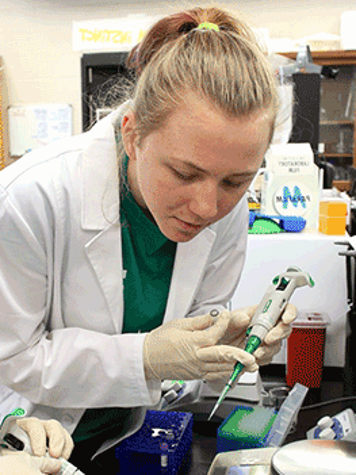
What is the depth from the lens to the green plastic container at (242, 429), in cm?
118.7
